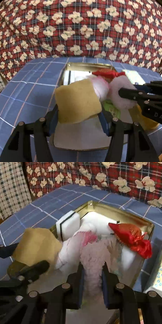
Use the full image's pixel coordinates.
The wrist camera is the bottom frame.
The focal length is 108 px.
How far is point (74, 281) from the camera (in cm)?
8.4
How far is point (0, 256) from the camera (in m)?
0.121
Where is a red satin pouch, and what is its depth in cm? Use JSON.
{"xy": [132, 236], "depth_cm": 17.6}
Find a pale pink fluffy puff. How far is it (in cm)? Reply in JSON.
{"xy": [95, 257], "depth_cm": 11.1}
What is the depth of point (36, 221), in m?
0.325
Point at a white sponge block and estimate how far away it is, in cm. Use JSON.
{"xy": [68, 223], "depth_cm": 21.7}
